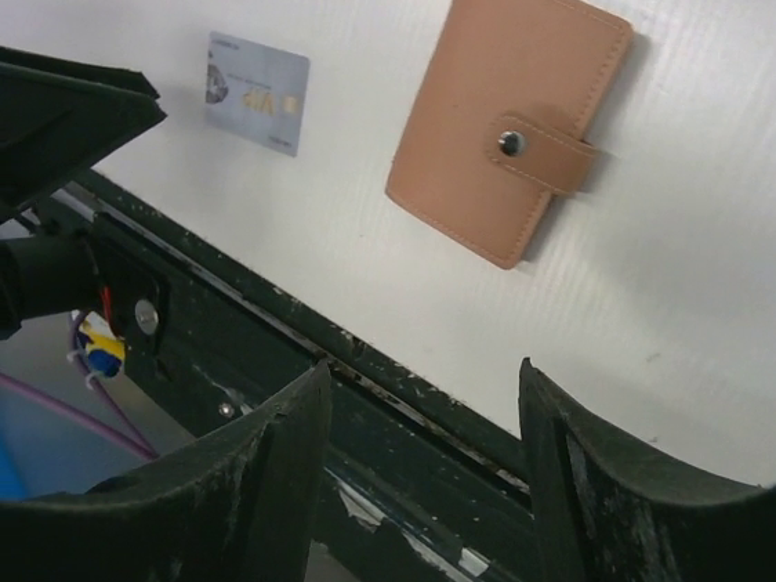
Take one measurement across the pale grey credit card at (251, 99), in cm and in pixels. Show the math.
Physical size: about 5.3 cm
Opposite edges: (243, 136), (265, 46)
Size in pixels = sqrt((265 - 243)^2 + (136 - 46)^2) = 93 px
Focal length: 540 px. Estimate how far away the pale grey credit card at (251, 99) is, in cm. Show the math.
Depth = focal length * physical size / size in pixels = 540 * 5.3 / 93 = 30.8 cm
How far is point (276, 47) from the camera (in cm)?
29.6
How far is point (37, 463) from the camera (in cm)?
63.0
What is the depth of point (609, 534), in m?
0.068
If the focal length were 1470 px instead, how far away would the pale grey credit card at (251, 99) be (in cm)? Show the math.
Depth = focal length * physical size / size in pixels = 1470 * 5.3 / 93 = 83.8 cm
